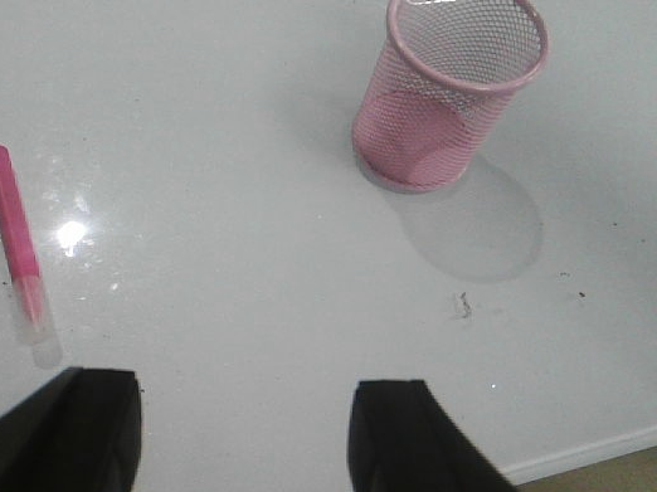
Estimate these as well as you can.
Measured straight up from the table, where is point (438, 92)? 9.0 cm.
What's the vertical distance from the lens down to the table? 33.1 cm.
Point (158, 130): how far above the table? 0.0 cm.
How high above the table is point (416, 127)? 5.7 cm.
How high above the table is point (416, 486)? 24.4 cm.
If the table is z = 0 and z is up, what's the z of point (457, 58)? 6.2 cm.
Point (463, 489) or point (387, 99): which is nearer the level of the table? Point (387, 99).
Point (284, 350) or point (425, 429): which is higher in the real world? Point (425, 429).
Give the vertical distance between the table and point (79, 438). 23.3 cm.
